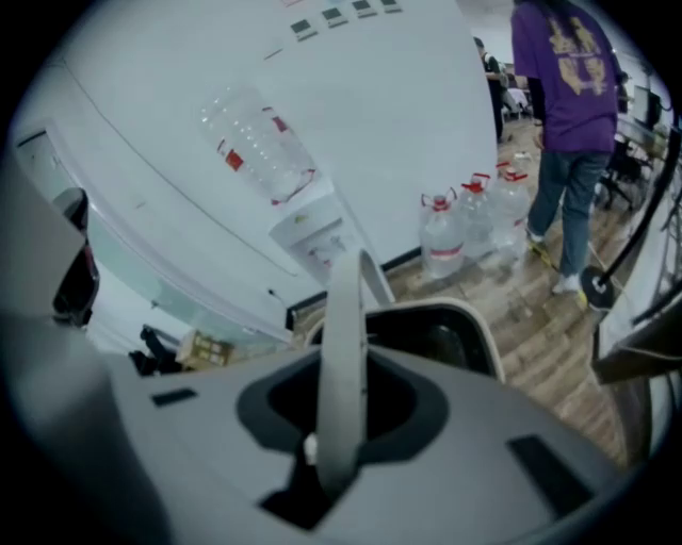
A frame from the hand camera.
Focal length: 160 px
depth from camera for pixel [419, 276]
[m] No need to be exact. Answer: roughly 1.02m
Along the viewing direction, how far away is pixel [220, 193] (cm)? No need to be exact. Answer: roughly 61cm
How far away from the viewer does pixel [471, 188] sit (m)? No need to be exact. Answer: roughly 0.63m
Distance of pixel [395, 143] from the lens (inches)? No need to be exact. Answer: roughly 23in
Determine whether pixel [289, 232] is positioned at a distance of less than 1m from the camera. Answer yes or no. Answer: yes
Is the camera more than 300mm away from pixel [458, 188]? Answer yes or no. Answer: yes
